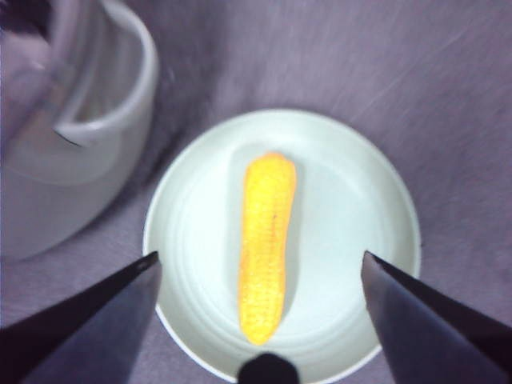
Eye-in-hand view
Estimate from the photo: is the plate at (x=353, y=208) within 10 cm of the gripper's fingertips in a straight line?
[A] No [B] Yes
A
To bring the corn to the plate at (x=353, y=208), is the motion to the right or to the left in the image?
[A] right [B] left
A
